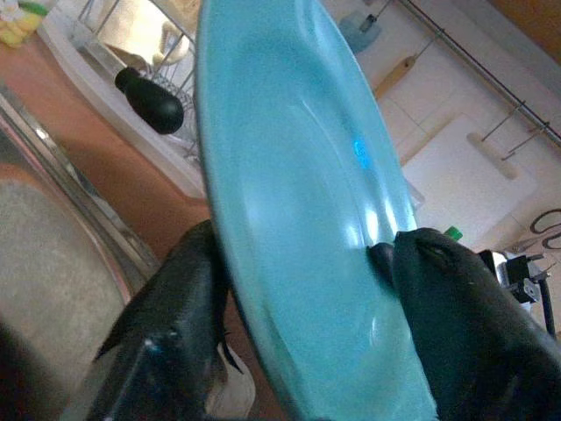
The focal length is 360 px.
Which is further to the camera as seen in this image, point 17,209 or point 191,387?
point 17,209

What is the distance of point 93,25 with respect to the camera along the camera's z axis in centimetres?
44.3

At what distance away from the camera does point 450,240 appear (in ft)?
0.278

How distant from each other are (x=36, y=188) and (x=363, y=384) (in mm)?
210

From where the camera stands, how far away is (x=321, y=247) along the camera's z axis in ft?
0.515

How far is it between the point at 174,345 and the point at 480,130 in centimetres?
96.2

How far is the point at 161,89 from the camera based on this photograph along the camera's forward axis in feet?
1.251

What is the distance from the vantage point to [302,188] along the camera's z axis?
161 millimetres

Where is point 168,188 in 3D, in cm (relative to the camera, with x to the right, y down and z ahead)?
(-11.8, -2.5, 37.0)

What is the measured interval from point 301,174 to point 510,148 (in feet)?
2.892

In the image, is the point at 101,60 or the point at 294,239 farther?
the point at 101,60

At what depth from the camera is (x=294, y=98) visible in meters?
0.176

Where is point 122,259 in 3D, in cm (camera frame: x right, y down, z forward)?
(-9.2, 2.7, 20.5)

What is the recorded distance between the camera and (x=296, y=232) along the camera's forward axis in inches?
5.54

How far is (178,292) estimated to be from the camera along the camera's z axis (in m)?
0.065

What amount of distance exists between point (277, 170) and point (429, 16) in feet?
2.940

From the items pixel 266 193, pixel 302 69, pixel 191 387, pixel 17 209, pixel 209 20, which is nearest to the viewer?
pixel 191 387

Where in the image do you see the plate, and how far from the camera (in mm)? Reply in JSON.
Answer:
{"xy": [298, 220], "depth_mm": 146}
